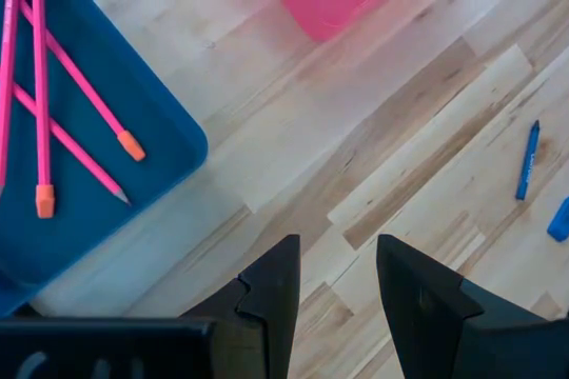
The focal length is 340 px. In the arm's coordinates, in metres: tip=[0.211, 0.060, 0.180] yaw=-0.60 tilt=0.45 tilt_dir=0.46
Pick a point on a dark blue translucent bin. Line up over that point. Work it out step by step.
Dark blue translucent bin: at (26, 246)
Where the gripper would land: (274, 223)
Error right in the image ≈ -0.190 m
Error up in the image ≈ -0.015 m
Image right, in the arm's axes = (cos(yaw), sin(yaw)) = (cos(-0.60), sin(-0.60)) = (0.825, -0.565)
Image up, in the arm's axes = (-sin(yaw), cos(yaw)) = (0.565, 0.825)
Move = error right * image right + error up * image up = -0.190 * (0.825, -0.565) + (-0.015) * (0.565, 0.825) = (-0.165, 0.095) m
Target = tip + move = (0.211, 0.060) + (-0.165, 0.095) = (0.046, 0.155) m
Length of the move = sqrt((-0.165)^2 + 0.095^2) = 0.190 m
Lined up before the move (within 0.02 m)? 0.190 >= 0.02, so no
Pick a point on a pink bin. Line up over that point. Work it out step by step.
Pink bin: at (326, 16)
Where the gripper would land: (274, 223)
Error right in the image ≈ 0.048 m
Error up in the image ≈ 0.194 m
Image right, in the arm's axes = (cos(yaw), sin(yaw)) = (cos(-0.60), sin(-0.60)) = (0.825, -0.565)
Image up, in the arm's axes = (-sin(yaw), cos(yaw)) = (0.565, 0.825)
Move = error right * image right + error up * image up = 0.048 * (0.825, -0.565) + 0.194 * (0.565, 0.825) = (0.149, 0.133) m
Target = tip + move = (0.211, 0.060) + (0.149, 0.133) = (0.360, 0.193) m
Length of the move = sqrt(0.149^2 + 0.133^2) = 0.200 m
Lined up before the move (within 0.02 m)? 0.200 >= 0.02, so no
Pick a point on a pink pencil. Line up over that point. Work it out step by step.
Pink pencil: at (98, 170)
Where the gripper would land: (274, 223)
Error right in the image ≈ -0.139 m
Error up in the image ≈ 0.044 m
Image right, in the arm's axes = (cos(yaw), sin(yaw)) = (cos(-0.60), sin(-0.60)) = (0.825, -0.565)
Image up, in the arm's axes = (-sin(yaw), cos(yaw)) = (0.565, 0.825)
Move = error right * image right + error up * image up = -0.139 * (0.825, -0.565) + 0.044 * (0.565, 0.825) = (-0.090, 0.115) m
Target = tip + move = (0.211, 0.060) + (-0.090, 0.115) = (0.121, 0.175) m
Length of the move = sqrt((-0.090)^2 + 0.115^2) = 0.146 m
Lined up before the move (within 0.02 m)? 0.146 >= 0.02, so no
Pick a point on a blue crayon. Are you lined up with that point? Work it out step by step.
Blue crayon: at (529, 158)
Where the gripper would land: (274, 223)
Error right in the image ≈ 0.273 m
Error up in the image ≈ 0.065 m
Image right, in the arm's axes = (cos(yaw), sin(yaw)) = (cos(-0.60), sin(-0.60)) = (0.825, -0.565)
Image up, in the arm's axes = (-sin(yaw), cos(yaw)) = (0.565, 0.825)
Move = error right * image right + error up * image up = 0.273 * (0.825, -0.565) + 0.065 * (0.565, 0.825) = (0.262, -0.101) m
Target = tip + move = (0.211, 0.060) + (0.262, -0.101) = (0.473, -0.041) m
Length of the move = sqrt(0.262^2 + (-0.101)^2) = 0.281 m
Lined up (within 0.02 m)? 0.281 >= 0.02, so no
